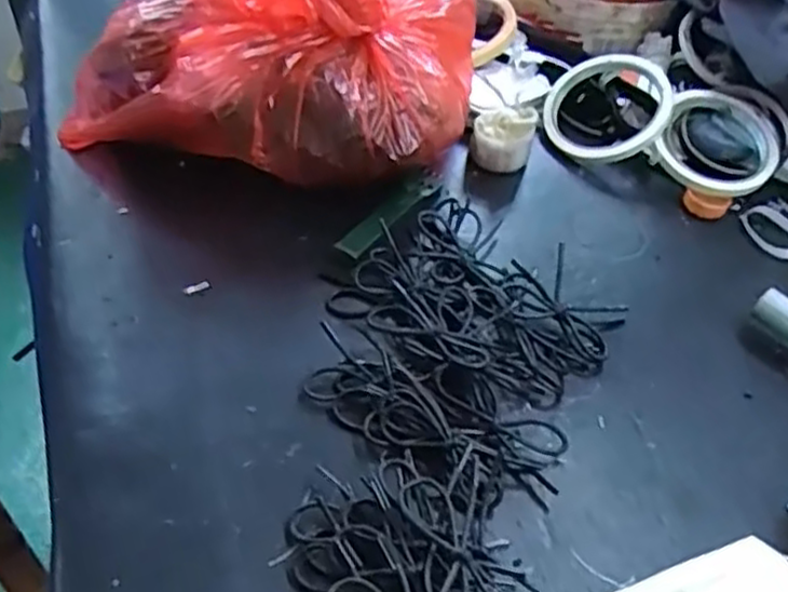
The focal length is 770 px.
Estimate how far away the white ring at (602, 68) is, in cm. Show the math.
Edge pixels: (542, 108), (673, 108)
Real span ≈ 9.6 cm
Span in the image = 673 − 542 = 131 px
Depth = focal length × real span ÷ span in the image = 770 × 9.6 ÷ 131 = 56.4 cm
